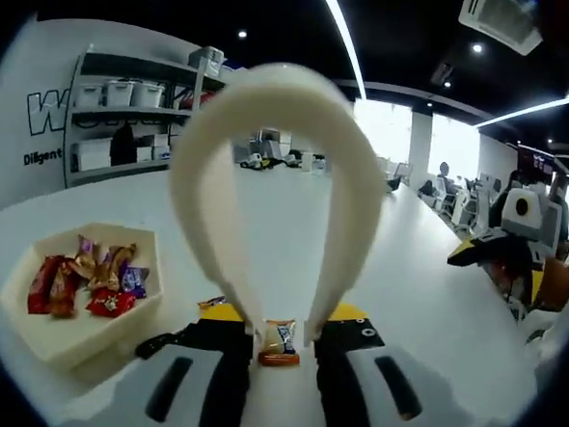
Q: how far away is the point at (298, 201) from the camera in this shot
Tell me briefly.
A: Somewhere near 53.0 cm.
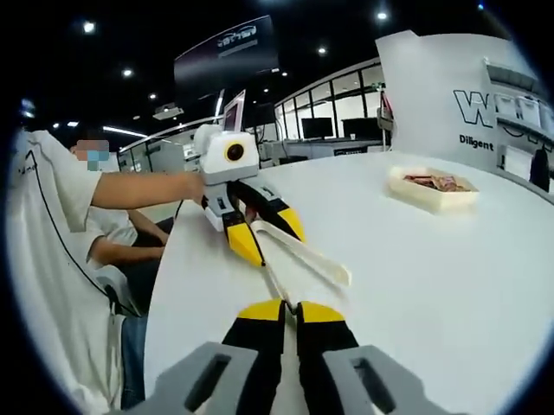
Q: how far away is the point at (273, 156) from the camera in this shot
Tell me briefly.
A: Somewhere near 392.9 cm.
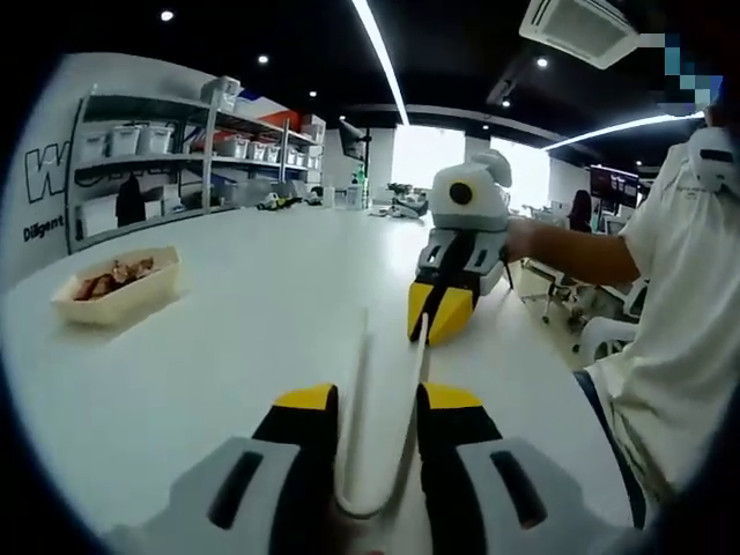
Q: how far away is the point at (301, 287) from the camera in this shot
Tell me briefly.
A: Somewhere near 25.9 cm.
